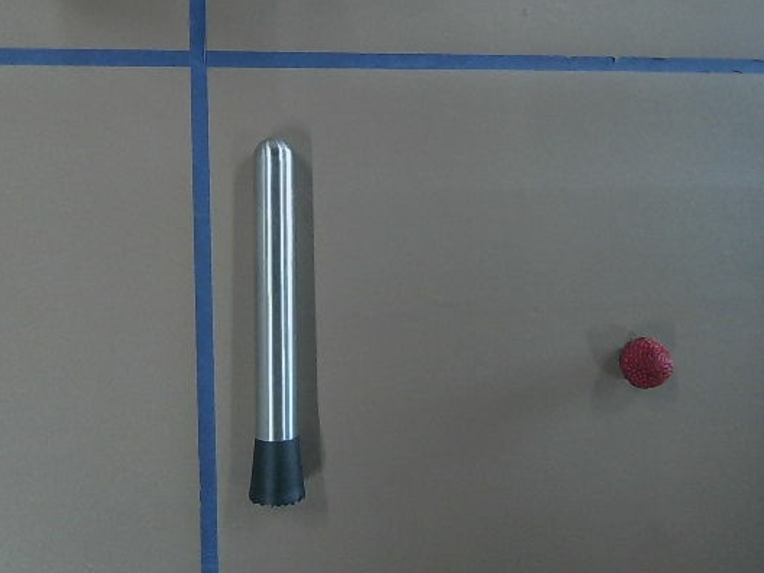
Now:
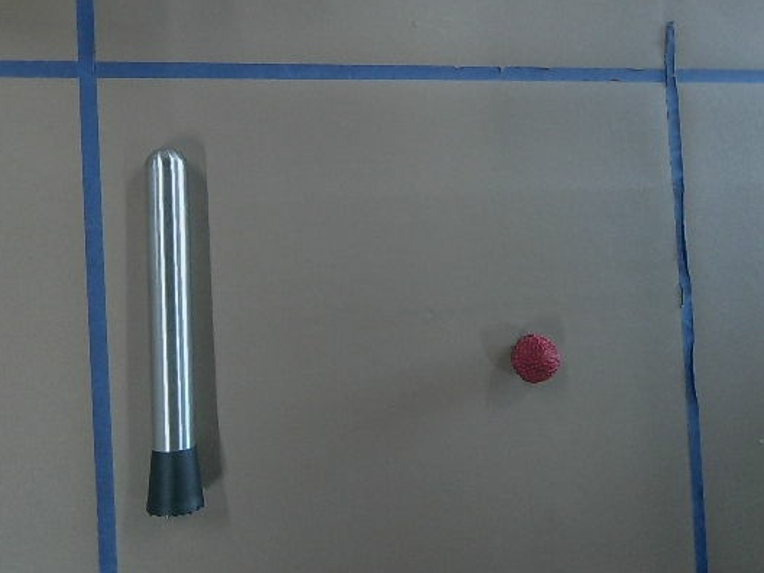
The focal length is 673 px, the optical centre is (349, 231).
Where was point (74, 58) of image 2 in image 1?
[186, 47]
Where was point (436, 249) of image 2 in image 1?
[543, 246]
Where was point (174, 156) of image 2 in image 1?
[282, 146]
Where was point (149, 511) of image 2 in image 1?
[252, 499]
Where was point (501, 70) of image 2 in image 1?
[615, 60]
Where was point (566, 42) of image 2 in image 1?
[685, 31]
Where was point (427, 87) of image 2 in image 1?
[537, 78]
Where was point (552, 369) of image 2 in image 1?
[664, 375]
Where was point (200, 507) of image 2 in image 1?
[301, 497]
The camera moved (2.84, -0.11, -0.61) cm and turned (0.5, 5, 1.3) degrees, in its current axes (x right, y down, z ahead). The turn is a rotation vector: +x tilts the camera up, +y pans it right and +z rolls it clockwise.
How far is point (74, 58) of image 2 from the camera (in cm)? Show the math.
Match in image 1: (186, 47)
Lens distortion: small
With the camera's turn undone = (186, 47) rotated by (-0.5, -5, -1.3) degrees = (119, 53)
Disparity in x = 119 - 74 = 45 px
Pixels from centre = 119 - 349 = -230 px
Depth = (focal length * move right - pixels from centre * move ahead) / disparity = (673 * 2.84 - (-230) * (-0.61)) / 45 = (1911.32 - 140.3) / 45 = 1771.02 / 45 = 39.4 cm
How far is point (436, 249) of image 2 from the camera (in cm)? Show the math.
Match in image 1: (543, 246)
Lens distortion: small
With the camera's turn undone = (543, 246) rotated by (-0.5, -5, -1.3) degrees = (481, 248)
Disparity in x = 481 - 436 = 45 px
Pixels from centre = 481 - 349 = 132 px
Depth = (focal length * move right - pixels from centre * move ahead) / disparity = (673 * 2.84 - 132 * (-0.61)) / 45 = (1911.32 - (-80.52)) / 45 = 1991.84 / 45 = 44.3 cm
